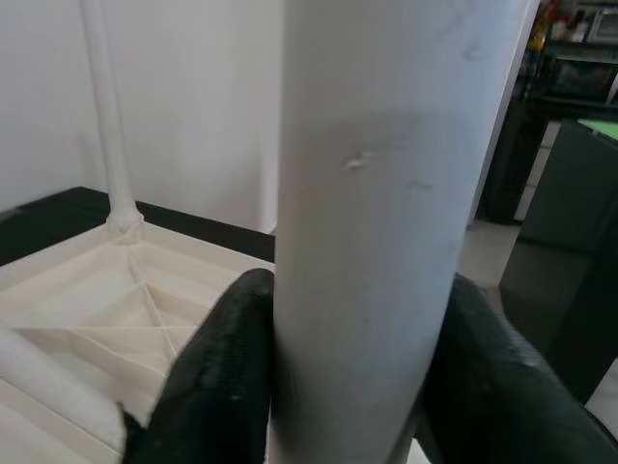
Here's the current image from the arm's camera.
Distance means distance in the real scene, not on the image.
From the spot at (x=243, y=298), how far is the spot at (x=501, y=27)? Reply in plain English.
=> approx 60 millimeters
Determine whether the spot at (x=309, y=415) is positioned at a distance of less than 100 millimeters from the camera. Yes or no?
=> Yes
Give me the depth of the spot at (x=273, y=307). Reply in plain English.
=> The camera is 78 millimeters from the spot at (x=273, y=307).
